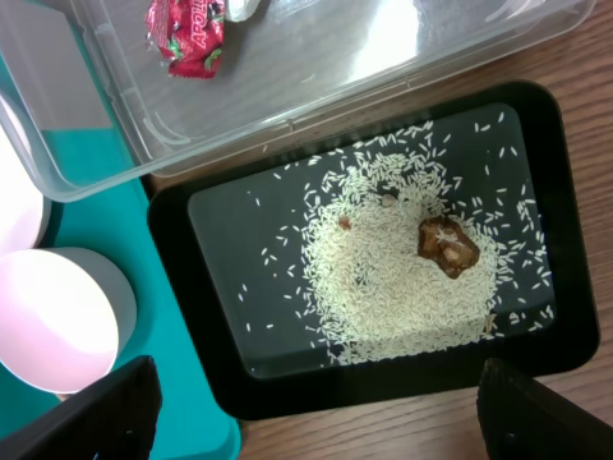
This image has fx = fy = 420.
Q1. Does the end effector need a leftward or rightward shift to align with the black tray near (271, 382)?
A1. Left.

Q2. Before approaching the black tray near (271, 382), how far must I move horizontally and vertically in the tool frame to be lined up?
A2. Left by 3.9 cm; down by 19.0 cm.

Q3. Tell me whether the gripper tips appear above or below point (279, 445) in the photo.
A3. Above.

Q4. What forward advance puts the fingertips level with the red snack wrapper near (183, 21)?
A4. 19.6 cm.

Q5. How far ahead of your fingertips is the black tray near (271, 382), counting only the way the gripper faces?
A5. 18.9 cm.

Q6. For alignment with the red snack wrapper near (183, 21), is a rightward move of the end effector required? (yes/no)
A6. No.

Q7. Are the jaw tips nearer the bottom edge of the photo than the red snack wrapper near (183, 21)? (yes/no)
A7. Yes.

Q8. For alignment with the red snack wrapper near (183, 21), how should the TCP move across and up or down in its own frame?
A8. Left by 7.9 cm; up by 8.1 cm.

